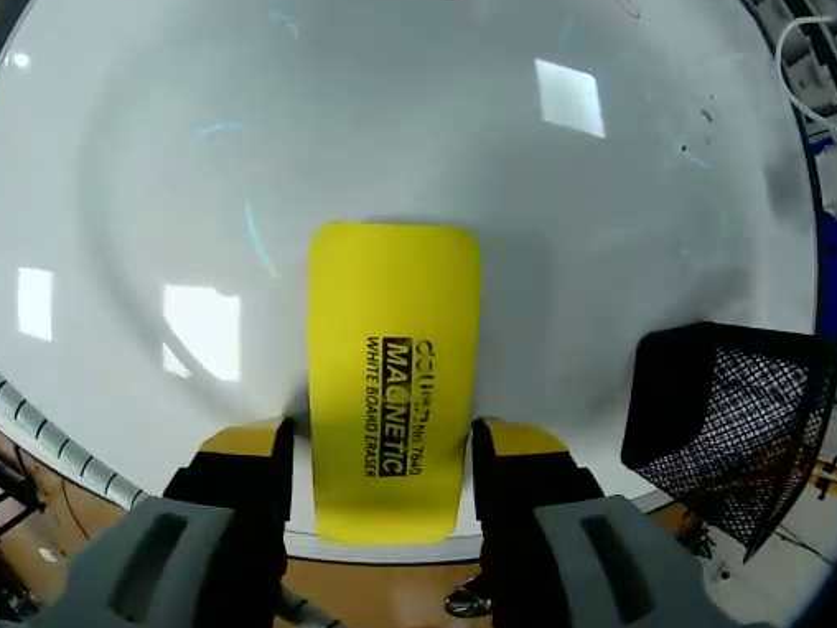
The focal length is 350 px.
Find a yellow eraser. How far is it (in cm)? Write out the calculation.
Position in the image: (394, 289)
Endpoints: (310, 384), (472, 384)
Size in the image = 472 − 310 = 162 px
Physical size ≈ 4.8 cm
Distance = focal length × physical size ÷ size in the image = 350 × 4.8 ÷ 162 = 10.4 cm
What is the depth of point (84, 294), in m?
0.114
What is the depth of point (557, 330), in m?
0.126
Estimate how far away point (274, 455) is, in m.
0.077
